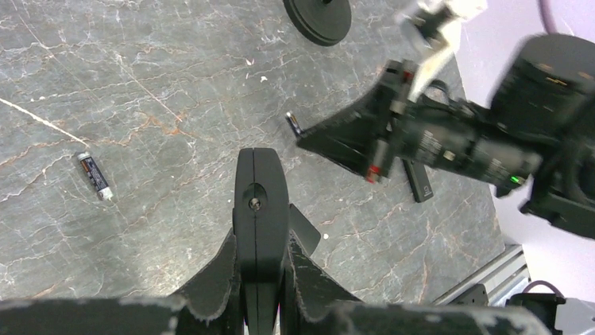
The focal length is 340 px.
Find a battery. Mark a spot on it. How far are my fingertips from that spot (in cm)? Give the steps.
Where the fingertips would meet: pixel (263, 236), depth ≈ 14.9 cm
Battery: pixel (94, 173), depth ≈ 28.0 cm
Forward = object depth - fingertip depth = 28.0 - 14.9 = 13.1 cm
Right of the fingertips ≈ -14.2 cm
Down from the fingertips ≈ -3.4 cm
Straight-line distance = sqrt(forward^2 + right^2 + down^2) = sqrt(13.1^2 + (-14.2)^2 + (-3.4)^2) = 19.6 cm
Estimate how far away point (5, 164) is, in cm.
25.4
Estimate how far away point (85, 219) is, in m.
0.279
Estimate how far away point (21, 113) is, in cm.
26.5
